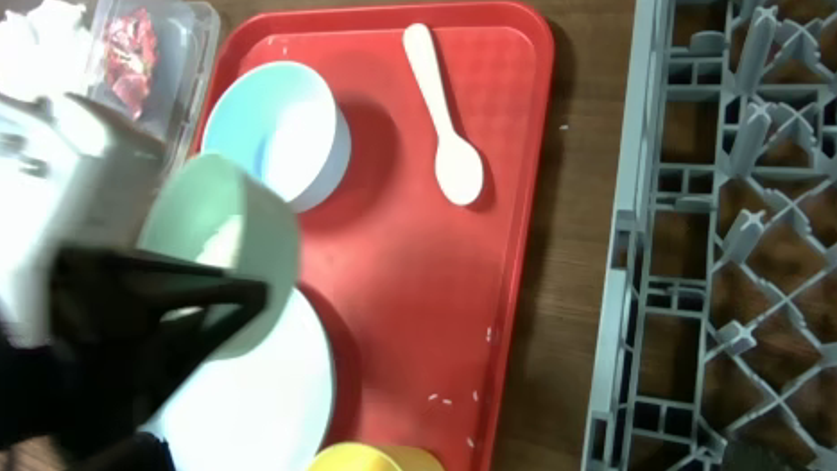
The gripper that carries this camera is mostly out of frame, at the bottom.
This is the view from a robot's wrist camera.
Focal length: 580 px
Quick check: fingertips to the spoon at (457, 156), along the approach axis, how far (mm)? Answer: 332 mm
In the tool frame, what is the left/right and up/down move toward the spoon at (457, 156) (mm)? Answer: right 9 mm, down 40 mm
